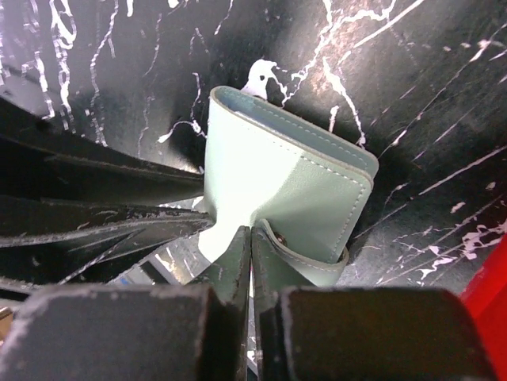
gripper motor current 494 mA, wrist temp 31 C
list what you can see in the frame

A pale folded wallet-like pouch, dark gripper fingers, a dark marble-patterned surface and part of something red at the right edge.

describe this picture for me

A wrist camera view of dark gripper fingers at a small pale blue-green stitched wallet or pouch on a black marble-look surface with white veins, with something red at the right edge.

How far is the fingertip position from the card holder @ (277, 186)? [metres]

0.035 metres

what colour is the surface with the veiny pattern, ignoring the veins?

Black or very dark grey

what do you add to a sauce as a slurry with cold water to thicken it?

Cornstarch

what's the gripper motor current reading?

494 mA

